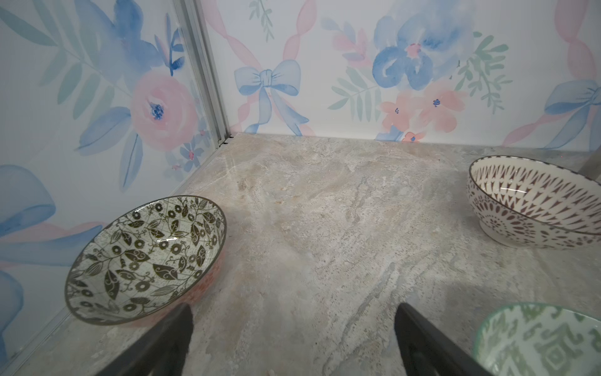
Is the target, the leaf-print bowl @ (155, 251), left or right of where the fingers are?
left
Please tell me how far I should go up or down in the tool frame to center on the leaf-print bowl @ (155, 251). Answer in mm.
down by 59 mm
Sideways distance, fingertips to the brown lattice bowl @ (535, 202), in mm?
right by 273 mm
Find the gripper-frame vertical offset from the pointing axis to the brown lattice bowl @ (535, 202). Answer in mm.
down by 28 mm
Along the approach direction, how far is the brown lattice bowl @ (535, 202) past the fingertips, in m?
0.143 m
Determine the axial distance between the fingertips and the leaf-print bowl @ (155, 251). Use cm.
10.8 cm
